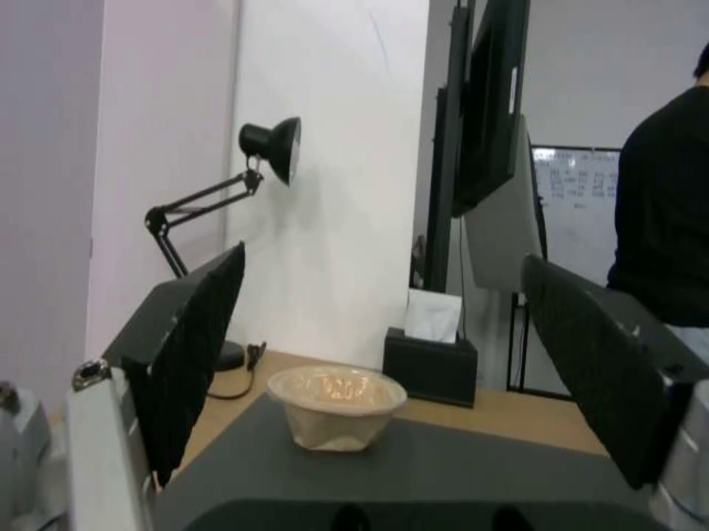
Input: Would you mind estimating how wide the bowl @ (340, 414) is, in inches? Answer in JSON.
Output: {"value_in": 6.3}
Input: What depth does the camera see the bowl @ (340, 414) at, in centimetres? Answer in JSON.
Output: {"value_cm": 48.5}
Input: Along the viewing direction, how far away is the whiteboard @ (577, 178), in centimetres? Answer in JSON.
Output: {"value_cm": 263.8}
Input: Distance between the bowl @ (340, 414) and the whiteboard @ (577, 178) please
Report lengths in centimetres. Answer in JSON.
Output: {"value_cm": 280.1}
